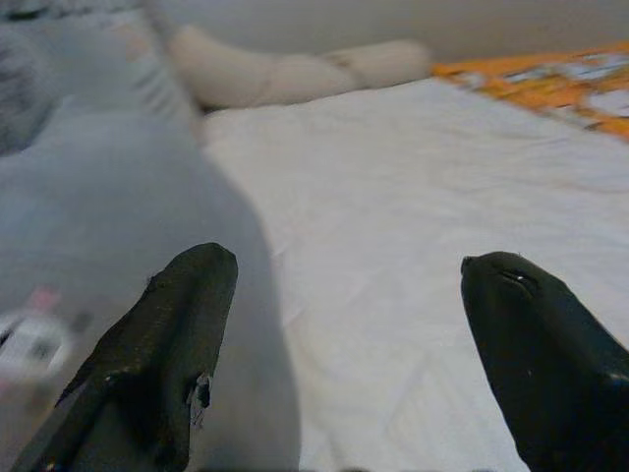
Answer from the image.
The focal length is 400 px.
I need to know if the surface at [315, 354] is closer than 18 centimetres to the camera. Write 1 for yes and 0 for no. 0
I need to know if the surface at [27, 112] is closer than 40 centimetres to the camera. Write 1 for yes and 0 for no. 1
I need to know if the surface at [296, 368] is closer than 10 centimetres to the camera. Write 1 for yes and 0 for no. 0
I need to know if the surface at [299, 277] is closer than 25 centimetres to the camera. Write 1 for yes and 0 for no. 0
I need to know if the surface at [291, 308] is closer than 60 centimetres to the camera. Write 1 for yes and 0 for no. 1
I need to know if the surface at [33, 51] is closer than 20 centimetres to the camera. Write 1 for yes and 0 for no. 0
